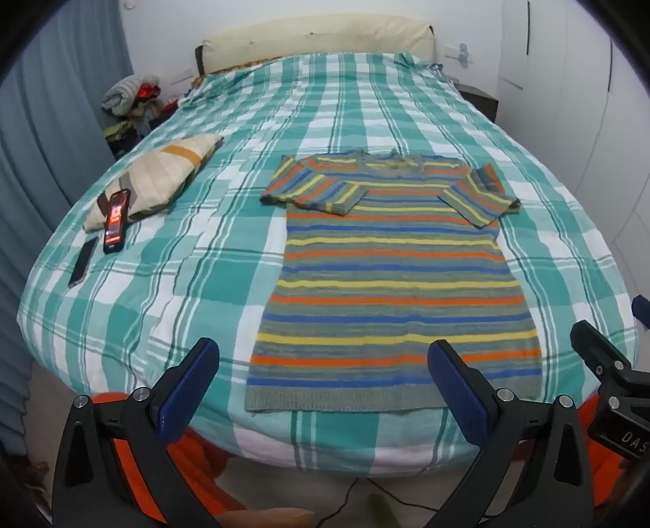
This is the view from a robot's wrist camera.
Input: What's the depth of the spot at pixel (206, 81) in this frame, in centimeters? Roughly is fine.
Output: 121 cm from the camera.
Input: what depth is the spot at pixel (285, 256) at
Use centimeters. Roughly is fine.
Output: I'd estimate 37 cm.
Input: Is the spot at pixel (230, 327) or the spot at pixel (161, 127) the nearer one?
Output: The spot at pixel (230, 327) is closest.
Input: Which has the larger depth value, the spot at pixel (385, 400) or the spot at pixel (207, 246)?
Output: The more distant is the spot at pixel (207, 246).
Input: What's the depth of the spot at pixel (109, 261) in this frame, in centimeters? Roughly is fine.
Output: 39 cm, roughly.
